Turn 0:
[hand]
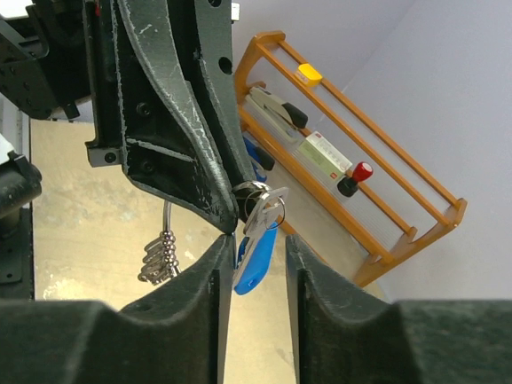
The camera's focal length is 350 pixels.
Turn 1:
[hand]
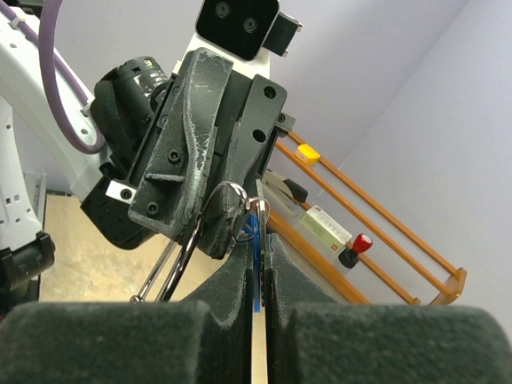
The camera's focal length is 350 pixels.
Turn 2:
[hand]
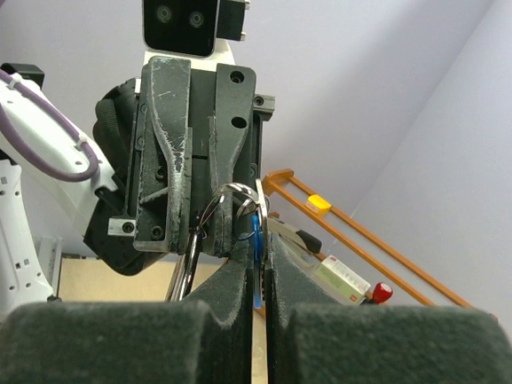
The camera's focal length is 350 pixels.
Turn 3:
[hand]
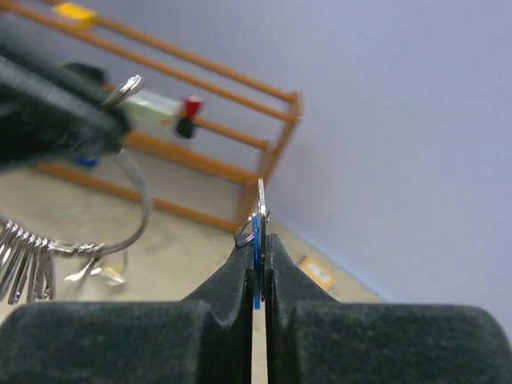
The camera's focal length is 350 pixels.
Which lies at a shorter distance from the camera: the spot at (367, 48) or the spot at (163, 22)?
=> The spot at (367, 48) is the nearer one.
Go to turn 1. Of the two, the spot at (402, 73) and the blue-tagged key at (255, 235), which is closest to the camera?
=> The blue-tagged key at (255, 235) is in front.
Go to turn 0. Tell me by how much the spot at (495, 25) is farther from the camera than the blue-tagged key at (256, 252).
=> by 53cm
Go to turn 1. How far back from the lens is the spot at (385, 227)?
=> About 74cm.
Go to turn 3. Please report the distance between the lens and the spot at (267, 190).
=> 86cm, roughly.
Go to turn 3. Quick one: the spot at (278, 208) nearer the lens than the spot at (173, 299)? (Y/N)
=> N
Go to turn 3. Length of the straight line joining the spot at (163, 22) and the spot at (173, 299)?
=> 64cm
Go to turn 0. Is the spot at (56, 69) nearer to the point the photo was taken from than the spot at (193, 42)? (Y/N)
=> N
